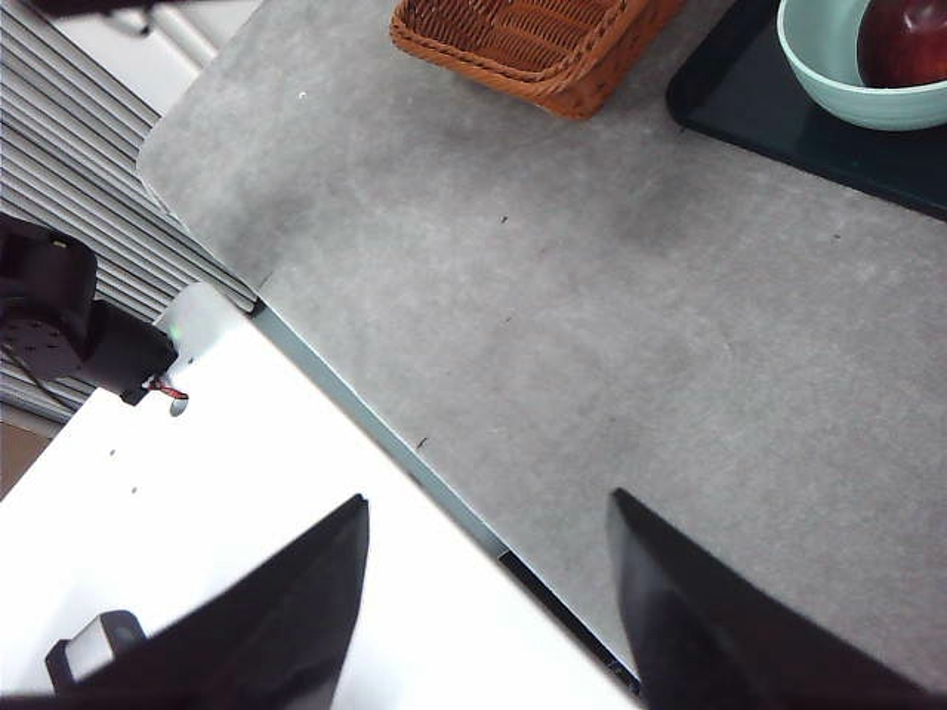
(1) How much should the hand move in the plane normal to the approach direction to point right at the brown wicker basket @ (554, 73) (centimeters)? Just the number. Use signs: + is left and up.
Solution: (-3.9, +8.3)
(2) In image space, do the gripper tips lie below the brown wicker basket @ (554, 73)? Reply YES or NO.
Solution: YES.
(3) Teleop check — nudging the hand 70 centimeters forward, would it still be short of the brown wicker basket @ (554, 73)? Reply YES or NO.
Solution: NO.
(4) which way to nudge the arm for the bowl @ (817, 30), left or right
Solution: right
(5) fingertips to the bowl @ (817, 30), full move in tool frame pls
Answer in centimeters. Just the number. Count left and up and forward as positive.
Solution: (-17.6, +10.3, +28.9)
